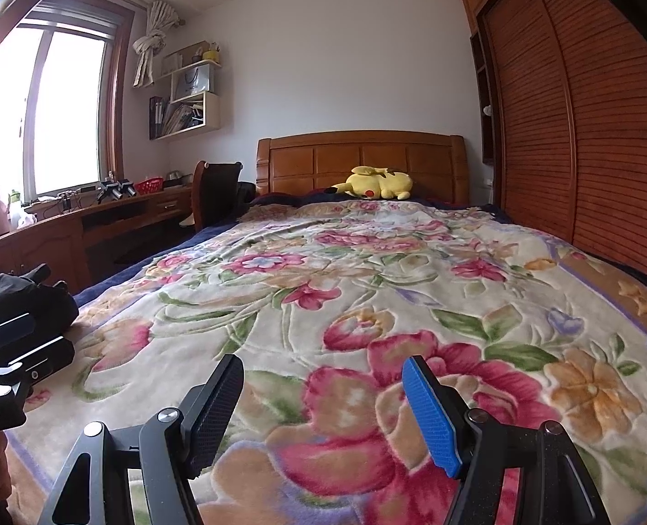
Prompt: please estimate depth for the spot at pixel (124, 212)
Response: 122.6 centimeters.

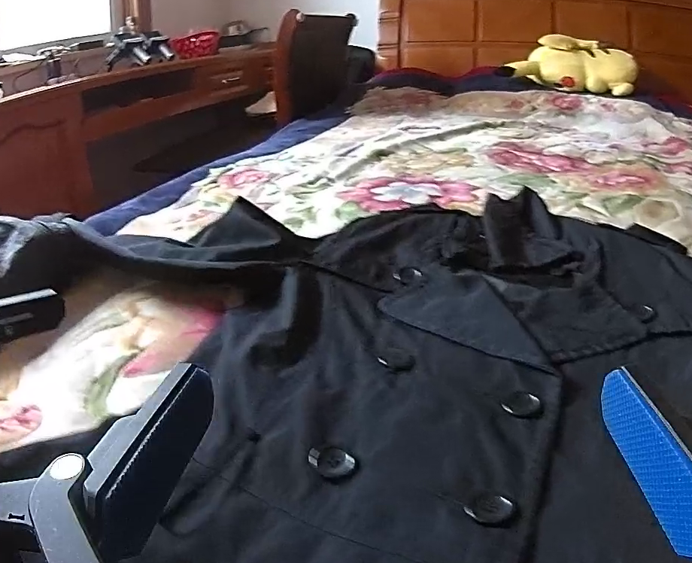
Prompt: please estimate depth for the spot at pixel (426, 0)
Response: 158.2 centimeters.

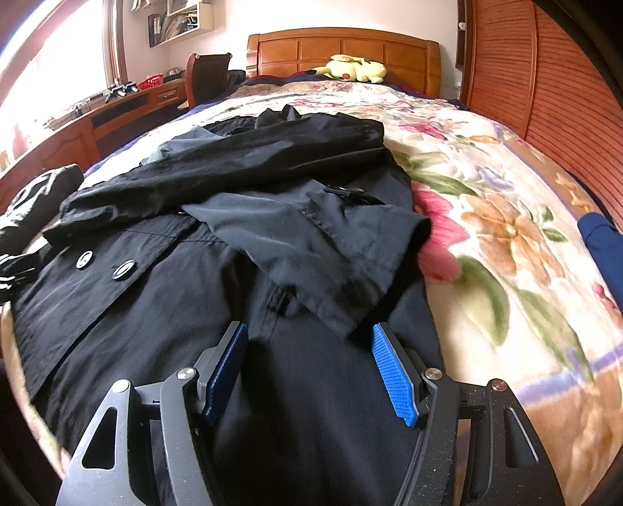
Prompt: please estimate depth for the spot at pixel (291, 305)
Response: 12.7 centimeters.

